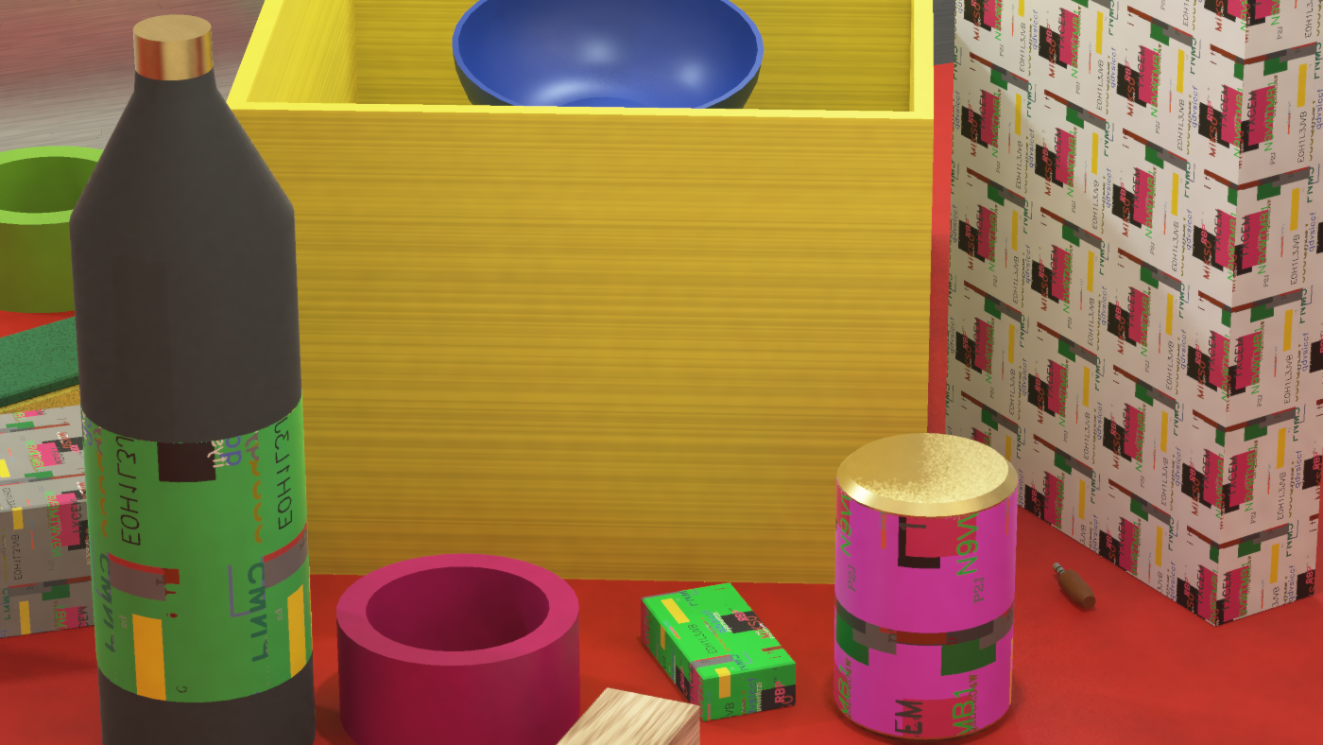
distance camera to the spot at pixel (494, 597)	1.92 m
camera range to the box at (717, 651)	1.90 m
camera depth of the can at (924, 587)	1.84 m
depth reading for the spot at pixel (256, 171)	1.77 m
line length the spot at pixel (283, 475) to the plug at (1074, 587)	0.38 m
